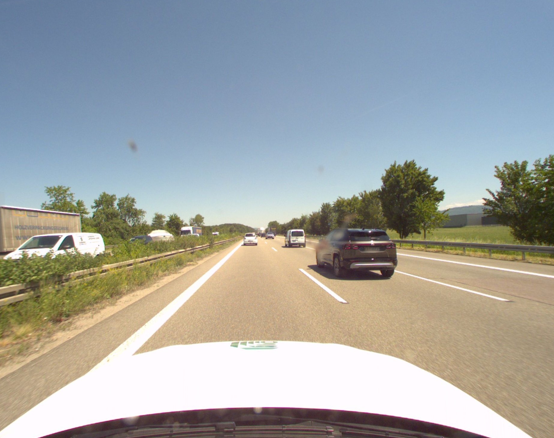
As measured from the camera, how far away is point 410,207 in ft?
115

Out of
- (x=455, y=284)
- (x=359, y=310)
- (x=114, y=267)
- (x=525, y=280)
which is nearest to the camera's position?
(x=359, y=310)

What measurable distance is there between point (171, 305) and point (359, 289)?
4.78 meters

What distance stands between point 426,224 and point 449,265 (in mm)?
22801

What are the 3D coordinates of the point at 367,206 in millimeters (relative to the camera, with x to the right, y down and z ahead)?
(14287, -1830, 48511)

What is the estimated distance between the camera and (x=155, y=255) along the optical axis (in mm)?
10907

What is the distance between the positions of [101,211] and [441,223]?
5304cm

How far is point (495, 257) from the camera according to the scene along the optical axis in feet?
55.6

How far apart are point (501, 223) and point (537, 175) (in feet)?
12.5

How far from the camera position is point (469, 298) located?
6.88 meters

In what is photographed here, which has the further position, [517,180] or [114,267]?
[517,180]

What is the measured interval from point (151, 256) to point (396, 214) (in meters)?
31.6

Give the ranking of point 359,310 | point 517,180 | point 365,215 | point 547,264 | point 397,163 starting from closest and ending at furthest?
point 359,310 < point 547,264 < point 517,180 < point 397,163 < point 365,215

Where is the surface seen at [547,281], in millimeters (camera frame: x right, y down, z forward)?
(7736, 1809, 9115)

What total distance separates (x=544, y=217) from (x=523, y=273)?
41.4 ft

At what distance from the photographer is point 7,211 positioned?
17.4m

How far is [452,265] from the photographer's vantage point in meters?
13.1

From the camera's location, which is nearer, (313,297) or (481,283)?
(313,297)

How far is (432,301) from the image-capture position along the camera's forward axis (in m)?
6.48

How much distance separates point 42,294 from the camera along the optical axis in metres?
4.69

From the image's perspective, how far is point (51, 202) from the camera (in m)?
37.8

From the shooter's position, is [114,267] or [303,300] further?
[114,267]

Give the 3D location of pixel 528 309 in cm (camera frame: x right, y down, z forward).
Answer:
(466, 169, 586)
